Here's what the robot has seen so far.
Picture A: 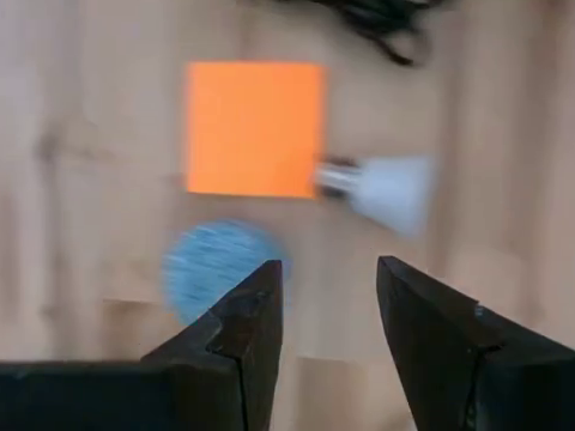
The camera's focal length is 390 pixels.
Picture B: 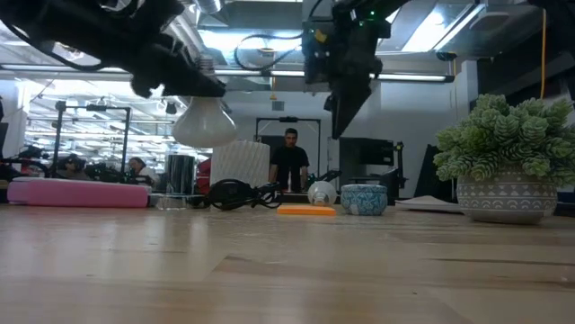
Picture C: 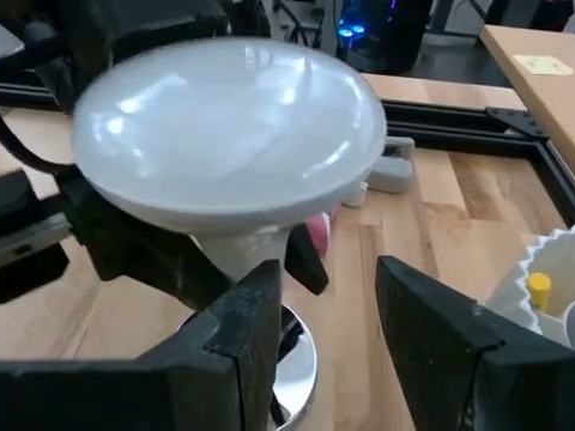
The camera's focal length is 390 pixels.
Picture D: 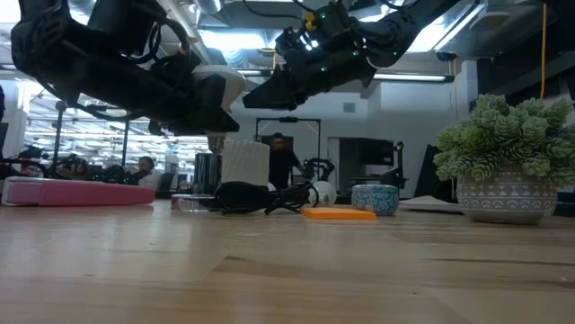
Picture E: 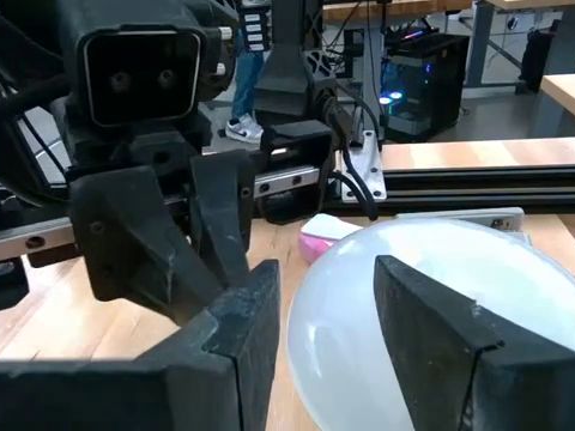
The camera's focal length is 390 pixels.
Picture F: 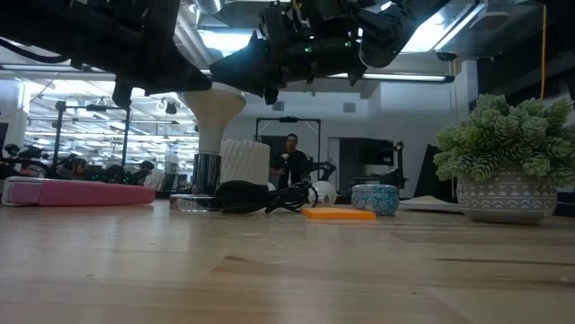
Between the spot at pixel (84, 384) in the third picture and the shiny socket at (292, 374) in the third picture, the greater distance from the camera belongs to the shiny socket at (292, 374) in the third picture.
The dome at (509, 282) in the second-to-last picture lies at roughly 13 cm from the camera.
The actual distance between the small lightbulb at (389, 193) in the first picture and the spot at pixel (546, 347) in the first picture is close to 13 cm.
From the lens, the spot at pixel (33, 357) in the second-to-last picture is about 32 cm away.
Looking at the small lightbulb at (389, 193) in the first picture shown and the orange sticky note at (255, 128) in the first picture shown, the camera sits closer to the small lightbulb.
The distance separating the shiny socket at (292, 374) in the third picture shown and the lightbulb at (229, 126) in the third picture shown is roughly 19 cm.
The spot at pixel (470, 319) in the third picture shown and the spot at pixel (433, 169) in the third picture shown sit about 38 cm from each other.
